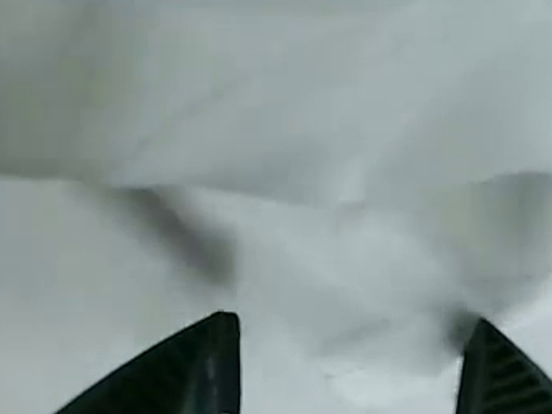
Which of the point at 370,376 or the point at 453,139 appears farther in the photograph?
the point at 370,376

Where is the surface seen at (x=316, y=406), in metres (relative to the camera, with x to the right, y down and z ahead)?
(0.008, 0.040, 0.141)

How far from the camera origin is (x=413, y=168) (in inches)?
4.44

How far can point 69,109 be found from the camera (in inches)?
4.52

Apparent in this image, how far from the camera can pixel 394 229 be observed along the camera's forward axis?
11.9 cm

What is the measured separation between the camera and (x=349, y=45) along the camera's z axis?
0.104 metres

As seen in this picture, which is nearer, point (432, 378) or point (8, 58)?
point (8, 58)

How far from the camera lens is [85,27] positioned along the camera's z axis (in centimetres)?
10.8

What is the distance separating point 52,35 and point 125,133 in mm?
18

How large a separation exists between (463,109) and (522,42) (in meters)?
0.012

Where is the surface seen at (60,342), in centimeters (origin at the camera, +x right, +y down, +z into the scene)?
(-4.2, 2.7, 14.1)

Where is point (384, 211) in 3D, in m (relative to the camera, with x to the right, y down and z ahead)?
(0.018, 0.001, 0.117)

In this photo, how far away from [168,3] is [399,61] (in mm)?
34

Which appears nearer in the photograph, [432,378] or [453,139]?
[453,139]

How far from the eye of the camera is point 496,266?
11.9 centimetres

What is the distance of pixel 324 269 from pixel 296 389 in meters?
0.029

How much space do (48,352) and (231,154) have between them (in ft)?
0.197

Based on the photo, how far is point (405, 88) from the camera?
10.6 cm

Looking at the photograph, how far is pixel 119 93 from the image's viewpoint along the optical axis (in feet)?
0.368

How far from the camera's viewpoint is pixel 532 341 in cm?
12.5
